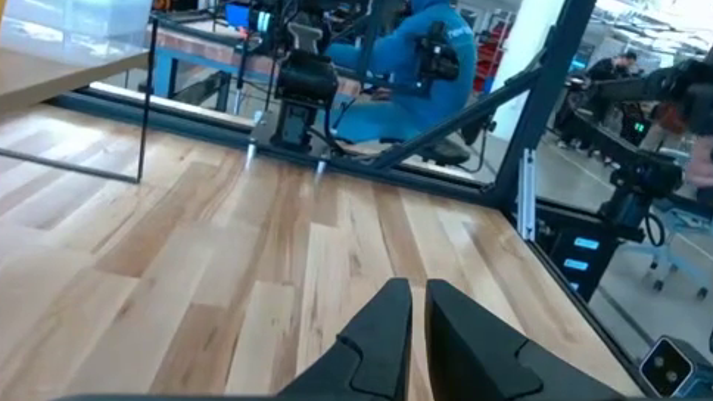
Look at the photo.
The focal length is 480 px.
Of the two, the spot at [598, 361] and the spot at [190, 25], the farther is the spot at [190, 25].
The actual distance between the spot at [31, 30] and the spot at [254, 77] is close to 57.4 inches.
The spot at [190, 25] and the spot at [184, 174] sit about 61.9 inches from each other.
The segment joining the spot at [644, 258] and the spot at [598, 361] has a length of 139.0 inches.
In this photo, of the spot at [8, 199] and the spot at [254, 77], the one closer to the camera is the spot at [8, 199].
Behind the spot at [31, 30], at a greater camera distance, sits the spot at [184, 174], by 10.0 inches.
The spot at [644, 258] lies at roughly 134.2 inches from the camera.
